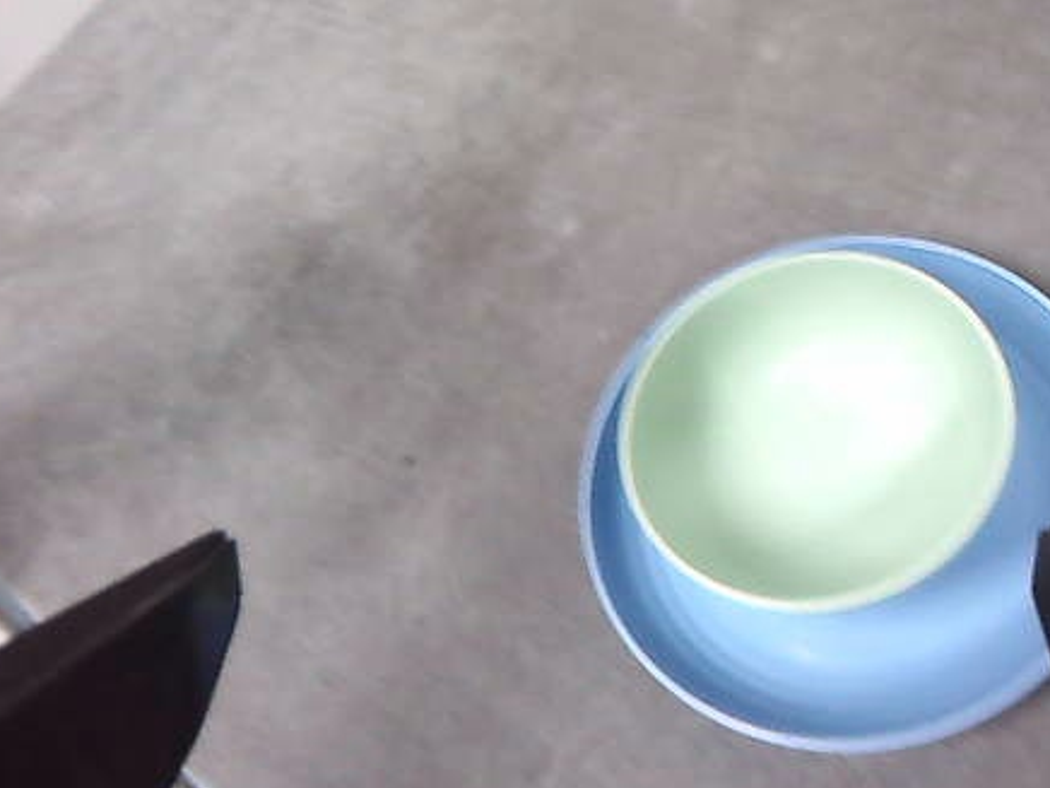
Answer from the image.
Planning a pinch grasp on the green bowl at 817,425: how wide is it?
~13.9 cm
